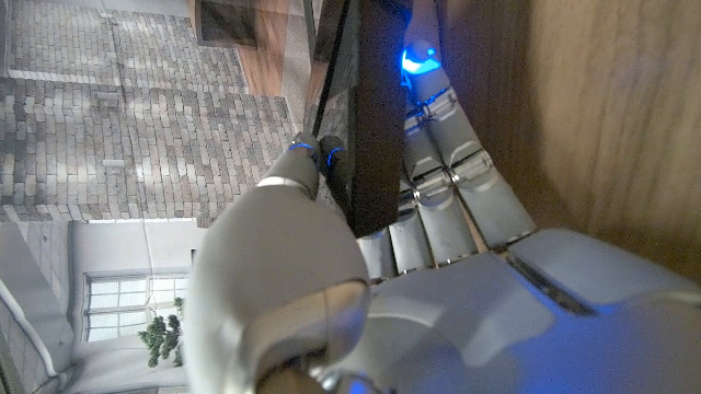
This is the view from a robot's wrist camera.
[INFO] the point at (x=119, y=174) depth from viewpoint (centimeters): 56.3
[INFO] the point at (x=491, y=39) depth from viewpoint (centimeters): 14.1
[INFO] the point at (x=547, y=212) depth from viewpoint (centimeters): 11.4
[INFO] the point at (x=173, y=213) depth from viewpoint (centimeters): 60.5
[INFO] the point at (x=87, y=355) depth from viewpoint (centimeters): 63.3
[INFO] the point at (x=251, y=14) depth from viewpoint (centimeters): 54.5
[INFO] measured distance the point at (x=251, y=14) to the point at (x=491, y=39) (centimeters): 59.5
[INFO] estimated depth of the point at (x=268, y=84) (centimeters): 57.7
